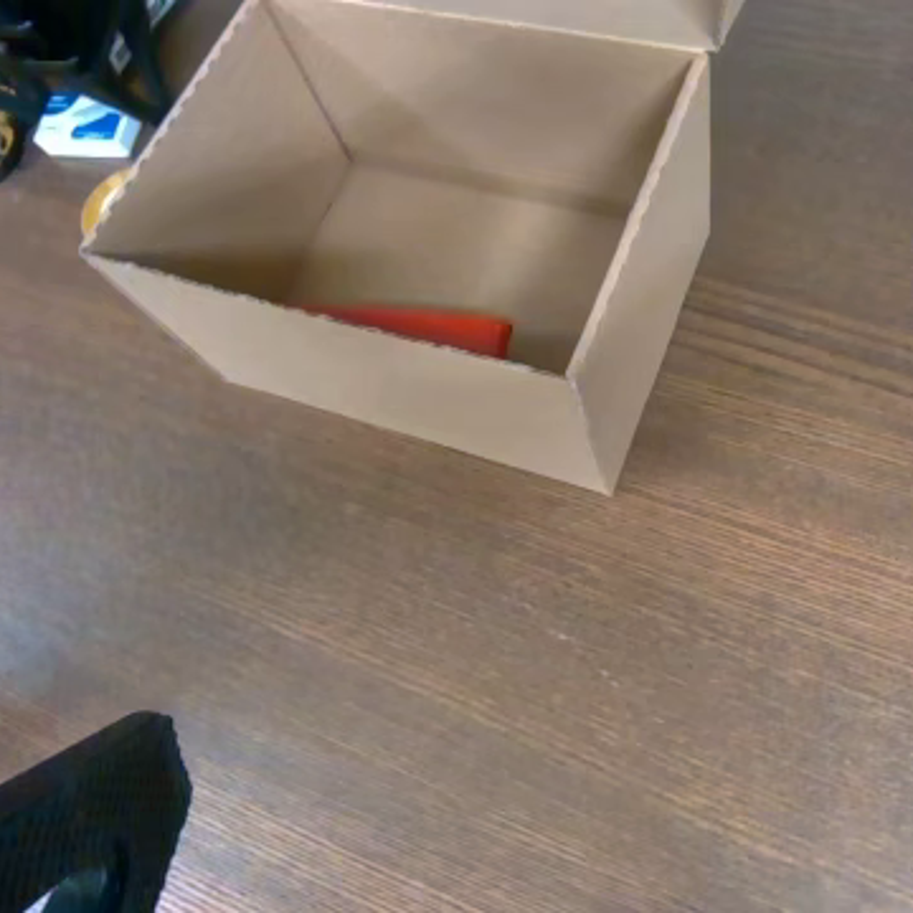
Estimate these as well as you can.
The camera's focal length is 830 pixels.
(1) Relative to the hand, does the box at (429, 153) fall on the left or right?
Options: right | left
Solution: left
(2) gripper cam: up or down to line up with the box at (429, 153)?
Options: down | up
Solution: up
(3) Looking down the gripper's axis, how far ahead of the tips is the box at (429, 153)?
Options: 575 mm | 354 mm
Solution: 354 mm
